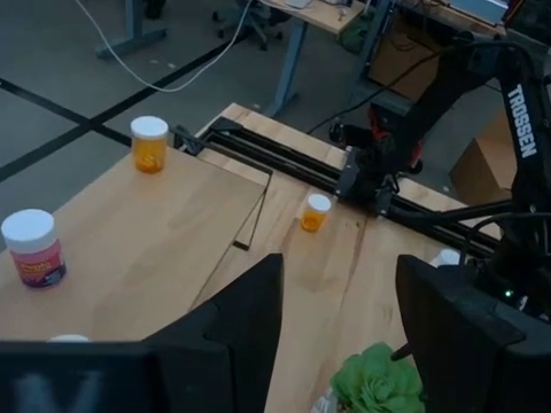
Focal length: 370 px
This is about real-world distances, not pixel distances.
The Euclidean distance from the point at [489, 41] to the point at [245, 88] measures 2.443 meters.
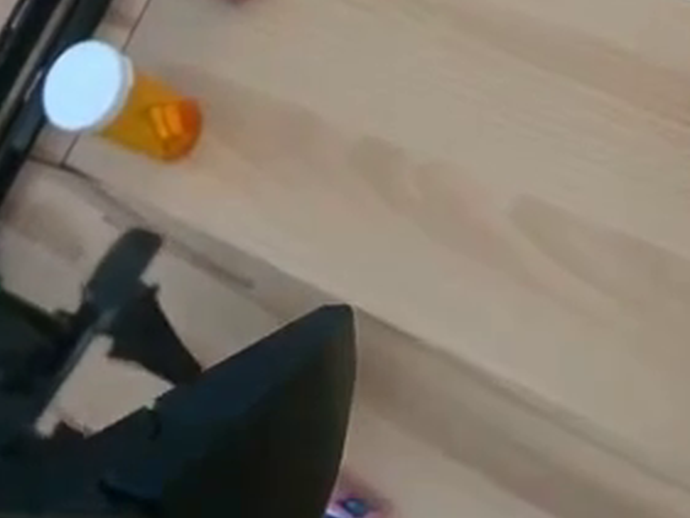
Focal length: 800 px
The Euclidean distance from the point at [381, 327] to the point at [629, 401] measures 0.241 meters.
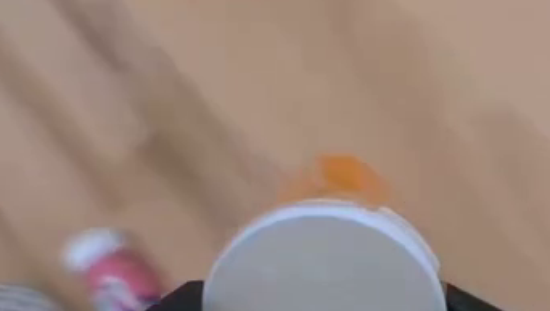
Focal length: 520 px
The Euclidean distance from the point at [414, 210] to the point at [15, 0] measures 0.370 meters.
